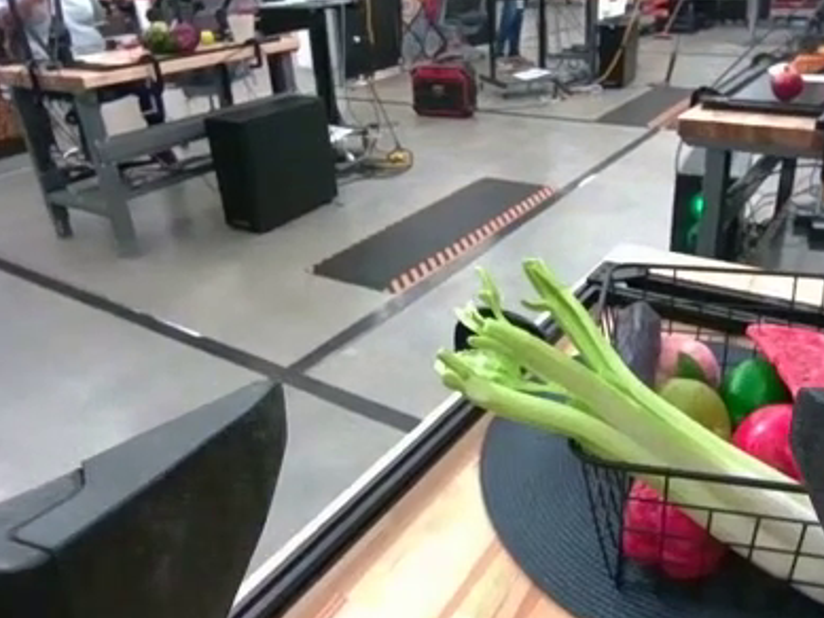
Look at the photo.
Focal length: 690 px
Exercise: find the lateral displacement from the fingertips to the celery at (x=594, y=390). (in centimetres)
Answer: Maybe 4.7 centimetres to the right.
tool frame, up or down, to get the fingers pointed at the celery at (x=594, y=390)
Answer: Move the gripper down.
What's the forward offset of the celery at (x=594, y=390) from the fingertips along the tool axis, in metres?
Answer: 0.254 metres along the approach axis.
